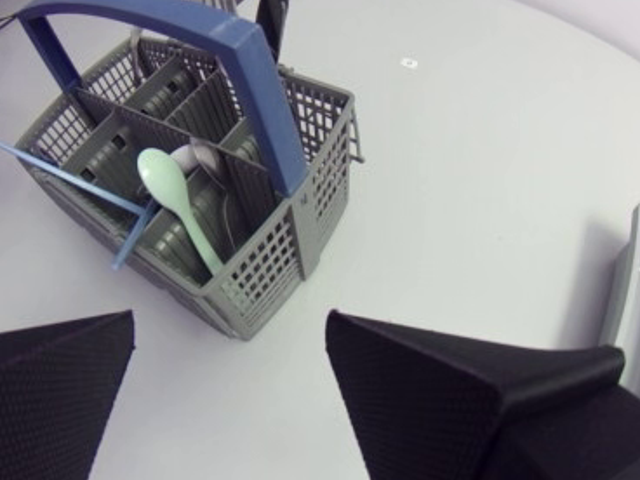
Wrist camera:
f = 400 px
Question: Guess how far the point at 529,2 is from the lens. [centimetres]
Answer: 52.7 centimetres.

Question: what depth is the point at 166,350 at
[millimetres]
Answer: 319 millimetres.

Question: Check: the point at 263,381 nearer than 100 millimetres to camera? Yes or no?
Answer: No.

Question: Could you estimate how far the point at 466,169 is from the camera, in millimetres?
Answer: 380 millimetres.

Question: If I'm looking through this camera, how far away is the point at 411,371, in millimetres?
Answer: 72 millimetres.

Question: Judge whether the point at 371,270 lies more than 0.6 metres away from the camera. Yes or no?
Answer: No.

